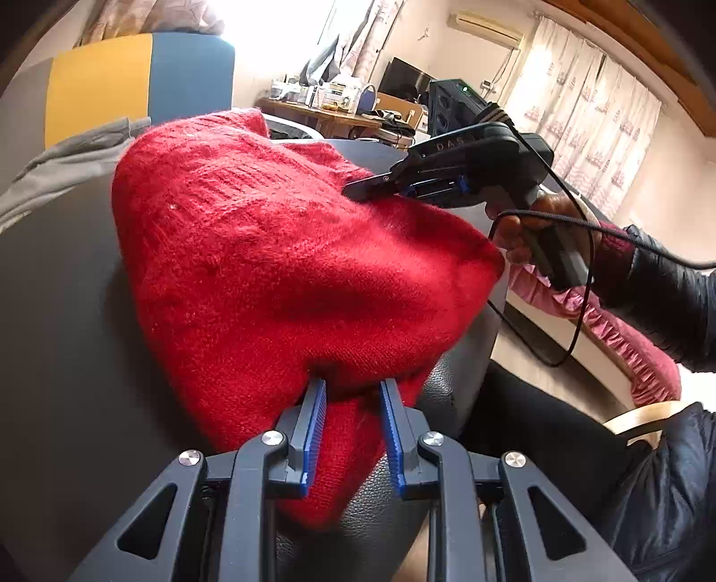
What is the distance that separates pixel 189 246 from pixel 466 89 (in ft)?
0.81

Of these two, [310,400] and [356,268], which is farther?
[356,268]

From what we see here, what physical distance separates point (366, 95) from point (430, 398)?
2.19 metres

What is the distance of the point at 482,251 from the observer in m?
0.20

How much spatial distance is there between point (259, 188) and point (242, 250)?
45 mm

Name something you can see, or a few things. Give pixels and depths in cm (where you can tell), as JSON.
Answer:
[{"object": "grey garment", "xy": [66, 157]}, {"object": "dark leather-like table", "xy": [57, 313]}, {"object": "red knitted garment", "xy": [277, 269], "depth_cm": 10.7}, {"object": "pink bed", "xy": [627, 340]}]

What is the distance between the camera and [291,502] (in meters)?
0.09

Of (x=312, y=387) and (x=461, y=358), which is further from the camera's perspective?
(x=461, y=358)

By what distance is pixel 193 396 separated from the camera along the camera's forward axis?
9.6 centimetres

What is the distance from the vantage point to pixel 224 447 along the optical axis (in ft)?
0.31

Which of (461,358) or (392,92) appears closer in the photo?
(461,358)

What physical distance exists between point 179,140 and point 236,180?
2.28 inches

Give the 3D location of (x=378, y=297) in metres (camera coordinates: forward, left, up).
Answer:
(0.126, -0.012, 0.006)

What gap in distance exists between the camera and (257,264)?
10.5cm

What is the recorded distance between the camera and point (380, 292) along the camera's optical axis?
126 mm

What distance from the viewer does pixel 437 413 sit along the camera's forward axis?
0.544ft

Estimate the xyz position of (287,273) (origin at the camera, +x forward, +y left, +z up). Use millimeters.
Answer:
(109, 27, 15)

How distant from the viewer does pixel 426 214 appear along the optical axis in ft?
0.68
